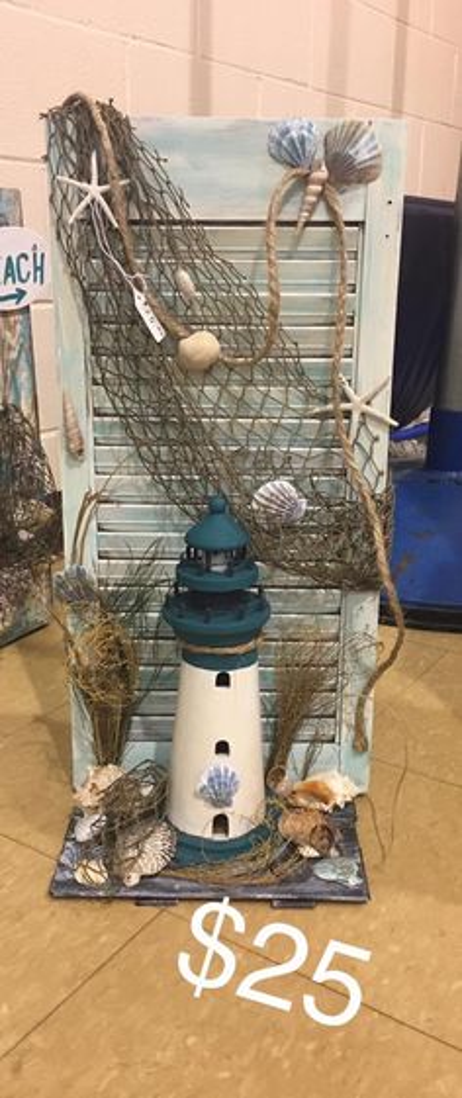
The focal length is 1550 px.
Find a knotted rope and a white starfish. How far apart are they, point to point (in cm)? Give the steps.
Knotted rope: at (265, 351), depth ≈ 150.1 cm
White starfish: at (359, 408), depth ≈ 152.2 cm
Offset in the image plane ≈ 10.7 cm
Depth offset = 152.2 − 150.1 = 2.1 cm
Straight-line distance = √(offset in the image plane² + depth offset²) = √(10.7² + 2.1²) = 10.9 cm
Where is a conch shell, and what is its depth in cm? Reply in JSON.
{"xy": [318, 791], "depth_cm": 159.5}
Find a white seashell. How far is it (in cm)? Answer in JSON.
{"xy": [312, 194], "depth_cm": 146.1}
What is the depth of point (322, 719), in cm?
164.1
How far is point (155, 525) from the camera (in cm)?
158.4
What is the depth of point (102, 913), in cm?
147.0
